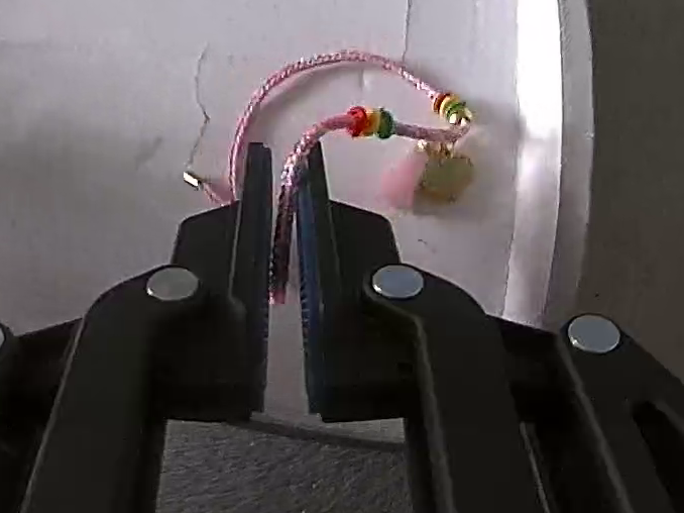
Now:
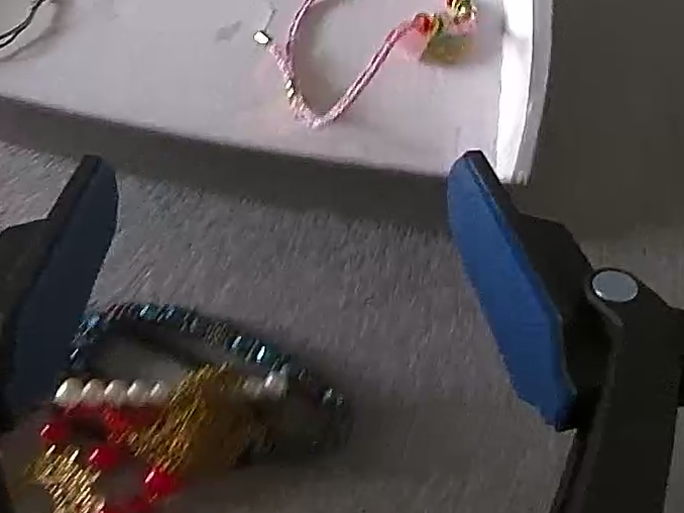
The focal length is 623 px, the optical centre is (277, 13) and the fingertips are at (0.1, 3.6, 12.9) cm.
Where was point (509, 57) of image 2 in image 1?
[528, 173]
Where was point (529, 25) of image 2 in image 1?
[556, 127]
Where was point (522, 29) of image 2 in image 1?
[545, 130]
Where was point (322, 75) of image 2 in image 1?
[267, 224]
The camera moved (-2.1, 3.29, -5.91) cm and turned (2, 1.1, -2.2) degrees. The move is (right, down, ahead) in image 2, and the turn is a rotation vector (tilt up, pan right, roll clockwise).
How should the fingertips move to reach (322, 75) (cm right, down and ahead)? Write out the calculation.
Same point in image 1: (267, 224)
Lens distortion: small
With the camera's turn undone = (267, 224) rotated by (-2, -1.1, 2.2) degrees = (246, 248)
Shift in y = 248 - 75 = 173 px
Pixels from centre = 248 - 13 = 235 px
Depth = (focal length · move down - pixels from centre · move ahead) / shift = (623 · 3.29 - 235 · (-5.91)) / 173 = (2049.67 - (-1388.85)) / 173 = 3438.52 / 173 = 19.9 cm
Right of the camera = (x - centre x) · depth / focal length = (322 - 277) · 19.9 / 623 = 1.4 cm
Down from the camera = (y - centre y) · depth / focal length = (75 - 13) · 19.9 / 623 = 2.0 cm
Offset = (right, down, depth) - fingertips = (1.4, 2.0, 19.9) - (0.1, 3.6, 12.9) = (1.3, -1.6, 7.0) cm
Between the fingers? no
